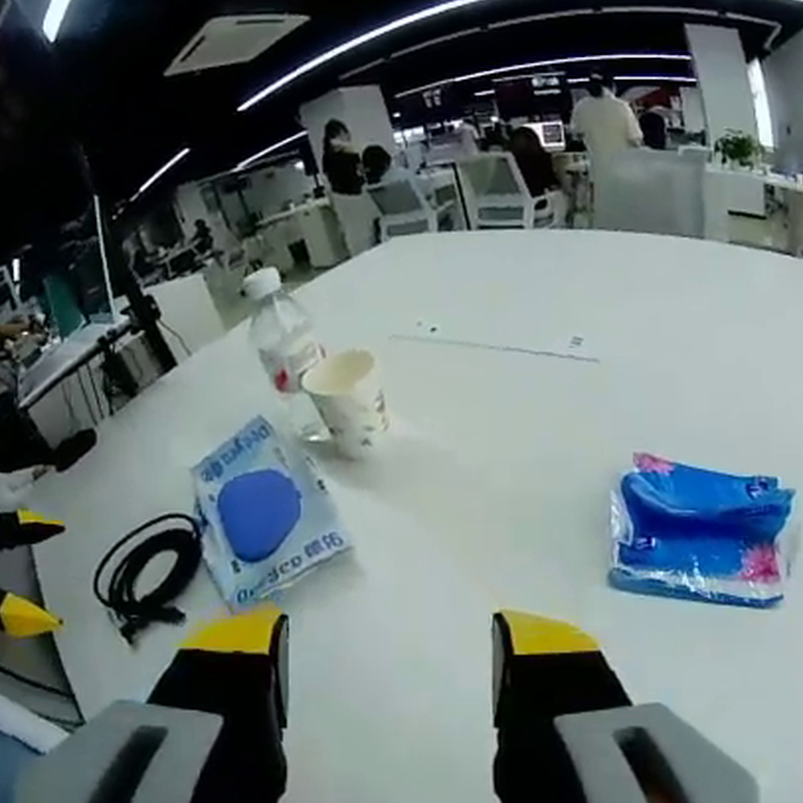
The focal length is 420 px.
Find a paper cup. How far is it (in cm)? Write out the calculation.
Pixel: (341, 382)
Edge pixels: (328, 356), (377, 439)
Size in pixels = sqrt((377 - 328)^2 + (439 - 356)^2) = 96 px
Actual size: about 9.1 cm
Distance = focal length * actual size / size in pixels = 420 * 9.1 / 96 = 39.8 cm
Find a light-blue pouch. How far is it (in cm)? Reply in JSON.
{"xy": [317, 538], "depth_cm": 29.3}
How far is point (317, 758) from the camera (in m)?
0.179
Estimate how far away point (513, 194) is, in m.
2.237
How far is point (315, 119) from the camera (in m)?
4.405
